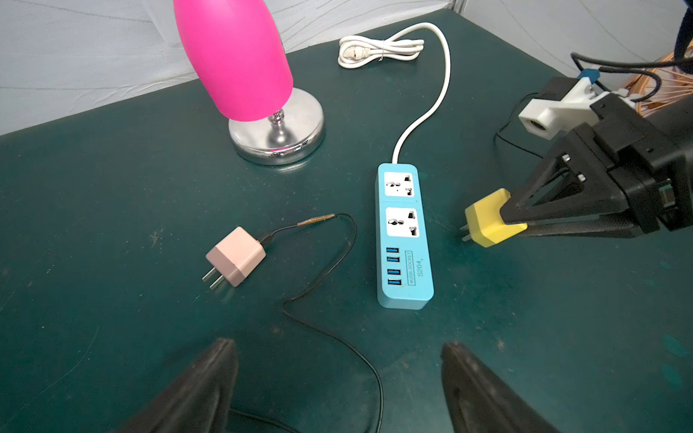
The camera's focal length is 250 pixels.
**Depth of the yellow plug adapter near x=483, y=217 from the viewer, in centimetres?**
25.7 cm

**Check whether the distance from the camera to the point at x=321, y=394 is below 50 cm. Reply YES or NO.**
YES

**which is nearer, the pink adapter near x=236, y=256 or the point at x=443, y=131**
The pink adapter near x=236, y=256

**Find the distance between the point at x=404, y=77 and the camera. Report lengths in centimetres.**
46.2 cm

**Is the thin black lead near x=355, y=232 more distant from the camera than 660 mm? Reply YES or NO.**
NO

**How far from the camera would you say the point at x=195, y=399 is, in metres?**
0.066 m

